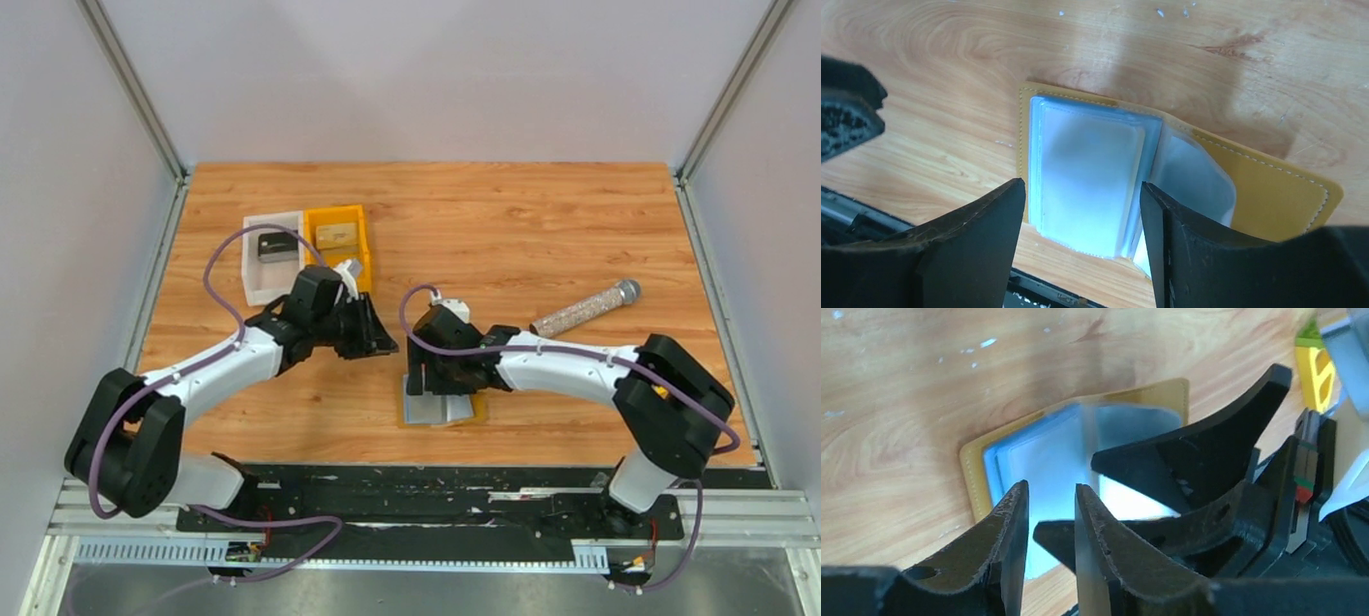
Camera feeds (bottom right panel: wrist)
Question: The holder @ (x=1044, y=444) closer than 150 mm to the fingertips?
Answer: yes

